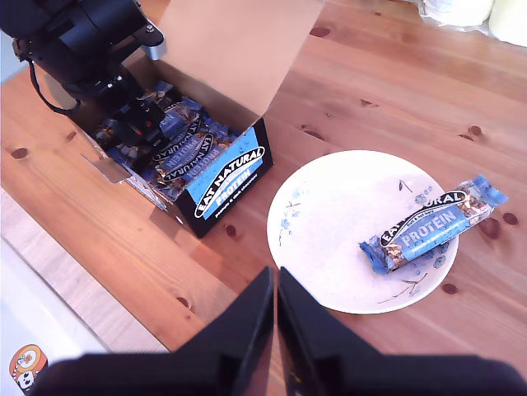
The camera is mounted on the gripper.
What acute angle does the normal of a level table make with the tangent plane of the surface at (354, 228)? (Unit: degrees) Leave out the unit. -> 89
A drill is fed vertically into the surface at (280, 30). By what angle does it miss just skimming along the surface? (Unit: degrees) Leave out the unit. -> 58
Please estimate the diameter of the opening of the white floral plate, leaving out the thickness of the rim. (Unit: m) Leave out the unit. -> 0.178
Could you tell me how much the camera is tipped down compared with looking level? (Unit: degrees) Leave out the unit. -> 55
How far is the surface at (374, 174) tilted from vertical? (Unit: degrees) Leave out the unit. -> 44
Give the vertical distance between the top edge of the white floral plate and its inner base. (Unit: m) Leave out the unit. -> 0.031
